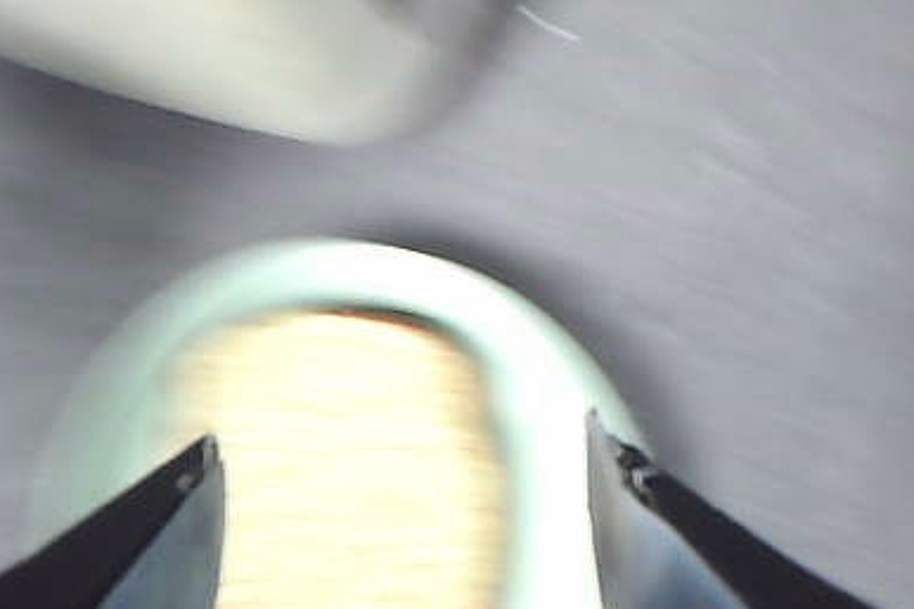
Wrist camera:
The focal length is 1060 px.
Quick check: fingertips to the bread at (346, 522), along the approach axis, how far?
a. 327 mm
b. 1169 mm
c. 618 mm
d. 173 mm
d
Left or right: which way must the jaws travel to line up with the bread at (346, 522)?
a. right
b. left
b
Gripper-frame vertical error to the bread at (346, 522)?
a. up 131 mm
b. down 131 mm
b
